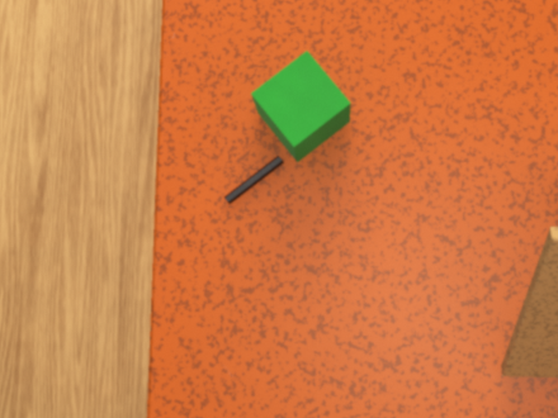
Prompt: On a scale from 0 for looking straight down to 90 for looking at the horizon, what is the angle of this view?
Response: 9 deg

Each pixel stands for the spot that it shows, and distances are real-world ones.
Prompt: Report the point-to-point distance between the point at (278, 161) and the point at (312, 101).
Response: 4.8 centimeters

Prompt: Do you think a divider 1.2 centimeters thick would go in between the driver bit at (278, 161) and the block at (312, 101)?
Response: no

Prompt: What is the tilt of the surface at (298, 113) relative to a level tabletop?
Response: 0 deg

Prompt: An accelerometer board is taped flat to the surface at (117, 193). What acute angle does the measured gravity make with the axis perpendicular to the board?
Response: 0 deg

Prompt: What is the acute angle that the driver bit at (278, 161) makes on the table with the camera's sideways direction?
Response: 37 deg

